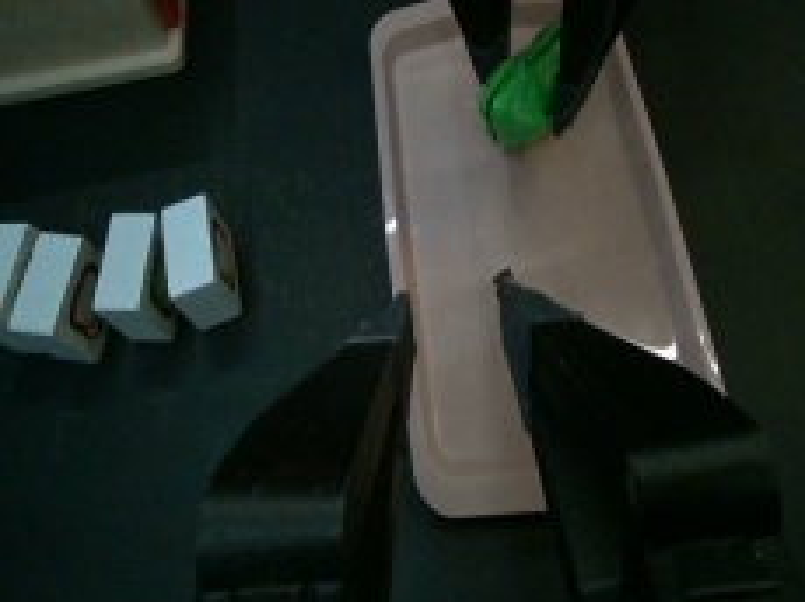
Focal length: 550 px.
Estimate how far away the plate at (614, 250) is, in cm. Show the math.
Real size ≈ 16.1 cm
Edge pixels: (388, 268), (680, 232)
Apparent size = √((680 - 388)² + (268 - 232)²) = 294 px
Depth = focal length × real size / apparent size = 550 × 16.1 / 294 = 30.1 cm
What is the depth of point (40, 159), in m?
0.340
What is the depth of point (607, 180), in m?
0.327
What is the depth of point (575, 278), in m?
0.309
